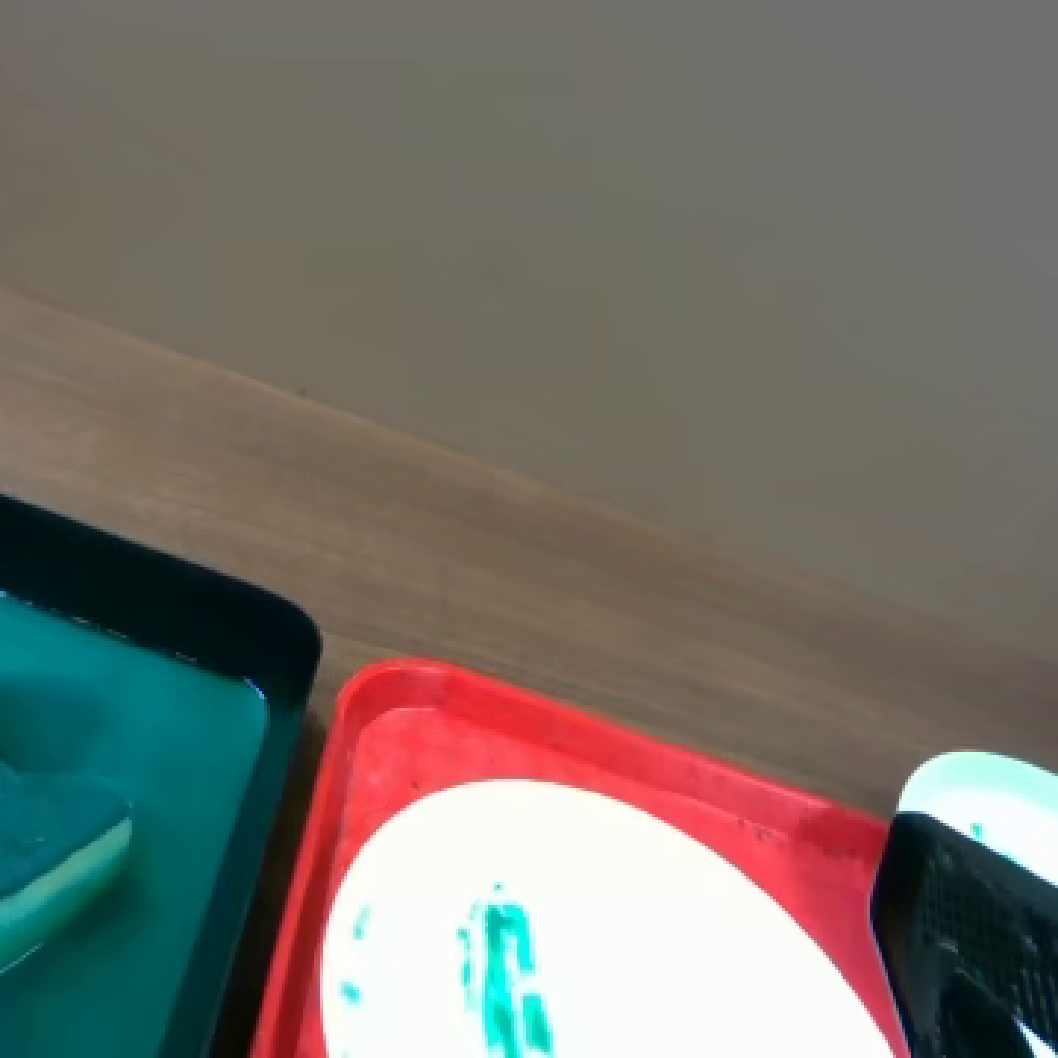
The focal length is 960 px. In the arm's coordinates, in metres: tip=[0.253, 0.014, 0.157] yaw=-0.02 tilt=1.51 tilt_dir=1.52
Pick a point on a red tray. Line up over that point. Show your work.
Red tray: at (442, 730)
Going straight down, the gripper lands: below the picture
Error right in the picture ~ 0.078 m
Error up in the picture ~ 0.225 m
Picture right, in the arm's axes = (cos(yaw), sin(yaw)) = (cos(-0.02), sin(-0.02)) = (1.000, -0.020)
Picture up, in the arm's axes = (-sin(yaw), cos(yaw)) = (0.020, 1.000)
Move = error right * picture right + error up * picture up = 0.078 * (1.000, -0.020) + 0.225 * (0.020, 1.000) = (0.083, 0.223) m
Goal = tip + move = (0.253, 0.014) + (0.083, 0.223) = (0.336, 0.237) m
Distance to move = sqrt(0.083**2 + 0.223**2) = 0.238 m
Already lined up (within 0.02 m)? 0.238 >= 0.02, so no
